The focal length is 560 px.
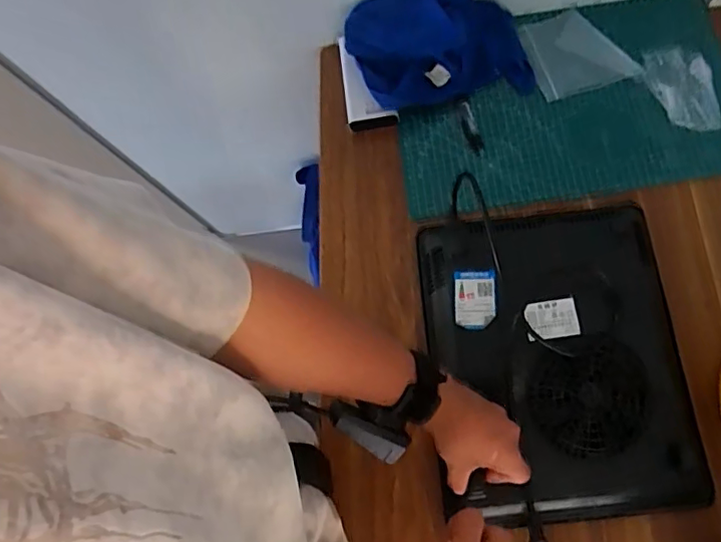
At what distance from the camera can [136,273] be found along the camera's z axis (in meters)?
0.283

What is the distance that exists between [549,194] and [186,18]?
668 mm

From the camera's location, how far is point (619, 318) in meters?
0.569

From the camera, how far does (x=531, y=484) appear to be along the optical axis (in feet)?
1.783

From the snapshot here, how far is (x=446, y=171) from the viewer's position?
727 millimetres

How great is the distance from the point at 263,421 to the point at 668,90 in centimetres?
67.0

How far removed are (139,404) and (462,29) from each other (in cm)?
62.7

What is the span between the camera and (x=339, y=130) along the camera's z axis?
2.588ft

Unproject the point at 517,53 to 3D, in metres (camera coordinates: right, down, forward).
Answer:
(0.217, -0.297, 0.754)

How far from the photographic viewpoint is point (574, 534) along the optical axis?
1.825 ft

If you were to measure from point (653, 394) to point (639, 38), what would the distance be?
1.786 ft

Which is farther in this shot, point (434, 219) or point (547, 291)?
point (434, 219)

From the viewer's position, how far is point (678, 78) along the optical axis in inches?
27.46

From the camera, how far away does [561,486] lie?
53.8 centimetres

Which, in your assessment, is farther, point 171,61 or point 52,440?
point 171,61

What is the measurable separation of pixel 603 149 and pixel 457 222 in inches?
8.23

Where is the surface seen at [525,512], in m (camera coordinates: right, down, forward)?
(0.168, 0.244, 0.539)

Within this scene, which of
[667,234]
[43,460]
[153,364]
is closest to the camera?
[43,460]

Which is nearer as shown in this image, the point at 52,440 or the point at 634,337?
the point at 52,440

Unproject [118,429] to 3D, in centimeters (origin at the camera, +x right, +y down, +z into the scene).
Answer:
(-11.0, 7.3, 26.7)

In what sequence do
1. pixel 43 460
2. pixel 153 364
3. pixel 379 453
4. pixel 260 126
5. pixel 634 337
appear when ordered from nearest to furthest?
pixel 43 460 < pixel 153 364 < pixel 379 453 < pixel 634 337 < pixel 260 126

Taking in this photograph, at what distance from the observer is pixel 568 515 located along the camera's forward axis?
0.540 metres

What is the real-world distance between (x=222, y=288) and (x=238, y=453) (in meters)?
0.095
